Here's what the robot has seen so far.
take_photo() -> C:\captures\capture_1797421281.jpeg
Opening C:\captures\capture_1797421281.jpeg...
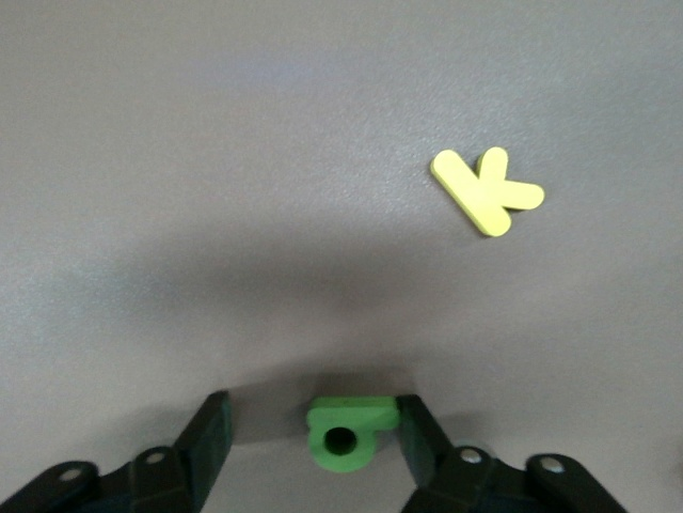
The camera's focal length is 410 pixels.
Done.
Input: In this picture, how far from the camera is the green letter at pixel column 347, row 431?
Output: 5.8 inches
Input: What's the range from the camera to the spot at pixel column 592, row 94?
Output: 5.3 inches
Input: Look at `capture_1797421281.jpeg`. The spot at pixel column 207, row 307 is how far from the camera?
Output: 5.8 inches
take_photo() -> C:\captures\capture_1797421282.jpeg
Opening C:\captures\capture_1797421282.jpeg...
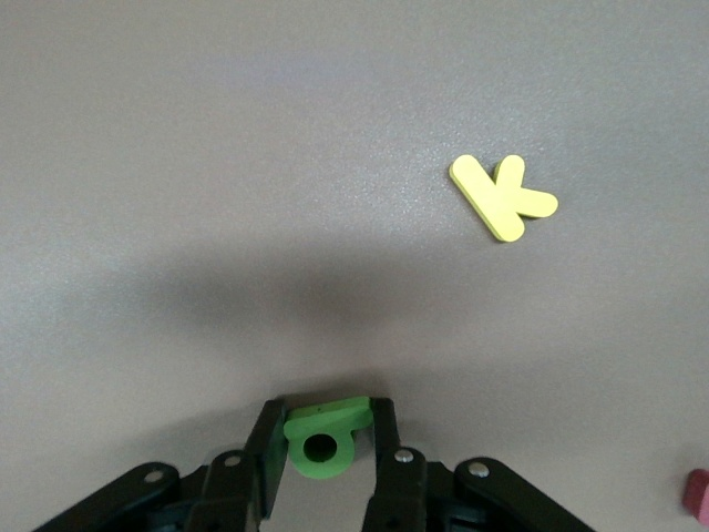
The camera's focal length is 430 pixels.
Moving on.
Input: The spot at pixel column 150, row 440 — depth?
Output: 6.3 inches
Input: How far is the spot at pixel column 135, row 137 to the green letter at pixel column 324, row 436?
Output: 4.9 inches
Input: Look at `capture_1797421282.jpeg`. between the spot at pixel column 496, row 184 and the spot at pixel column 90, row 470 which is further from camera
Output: The spot at pixel column 90, row 470
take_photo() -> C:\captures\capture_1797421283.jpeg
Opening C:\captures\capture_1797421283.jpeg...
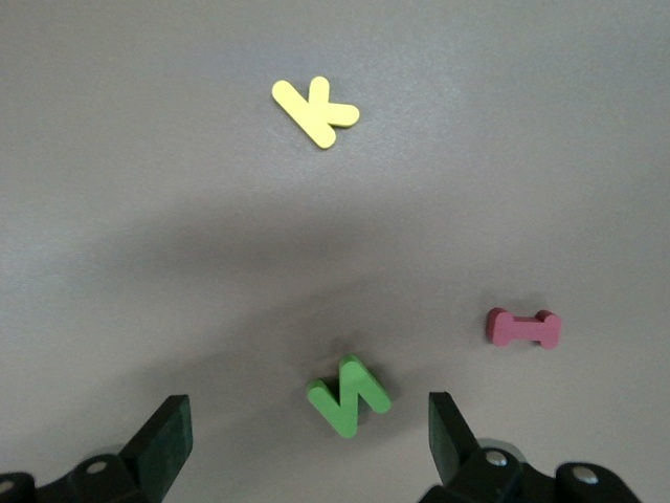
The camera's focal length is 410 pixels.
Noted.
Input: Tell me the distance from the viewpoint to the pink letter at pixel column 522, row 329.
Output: 7.3 inches
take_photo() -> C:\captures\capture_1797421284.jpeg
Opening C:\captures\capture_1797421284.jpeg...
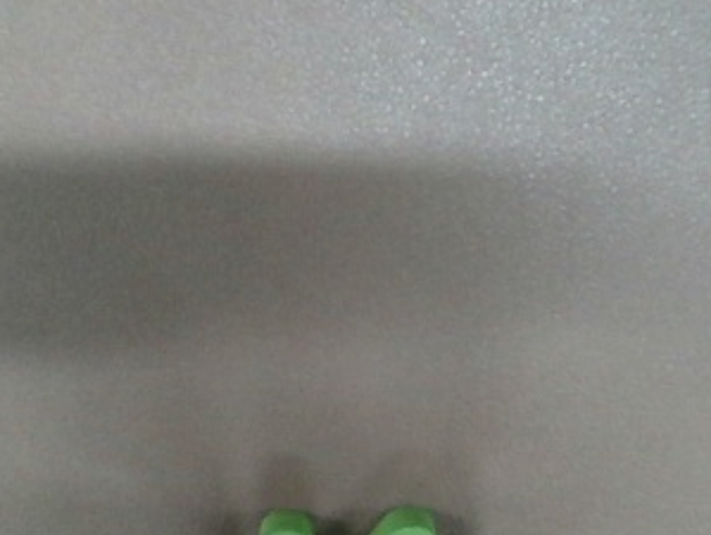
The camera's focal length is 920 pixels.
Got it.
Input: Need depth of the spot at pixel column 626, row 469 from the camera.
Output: 5.9 inches
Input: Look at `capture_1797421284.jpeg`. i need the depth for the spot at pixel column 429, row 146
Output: 5.7 inches
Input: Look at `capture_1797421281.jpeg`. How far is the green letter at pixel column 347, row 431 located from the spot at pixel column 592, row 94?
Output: 5.6 inches
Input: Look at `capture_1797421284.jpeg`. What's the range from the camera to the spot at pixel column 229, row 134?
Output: 5.7 inches
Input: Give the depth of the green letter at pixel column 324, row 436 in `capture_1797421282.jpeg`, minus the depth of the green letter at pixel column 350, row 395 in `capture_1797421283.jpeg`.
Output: -1.4 inches
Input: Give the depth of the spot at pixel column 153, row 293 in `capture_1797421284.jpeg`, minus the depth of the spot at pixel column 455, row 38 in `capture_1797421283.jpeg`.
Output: -0.9 inches
